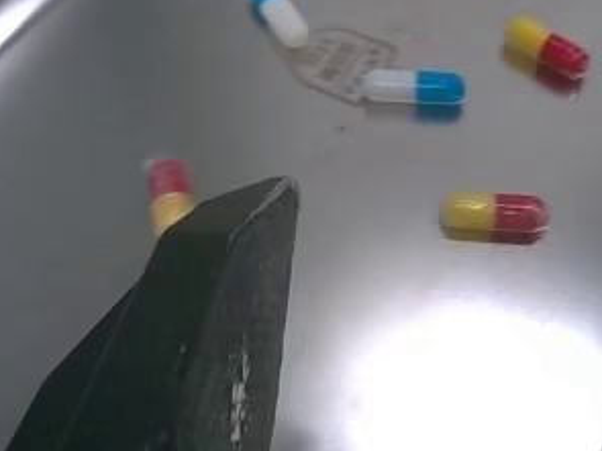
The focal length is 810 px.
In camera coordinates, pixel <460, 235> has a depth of 16 centimeters.
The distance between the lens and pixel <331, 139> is 17 centimeters.
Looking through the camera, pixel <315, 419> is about 15 centimeters away.
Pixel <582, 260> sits 15 centimeters from the camera.
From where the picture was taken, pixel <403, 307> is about 15 centimeters away.
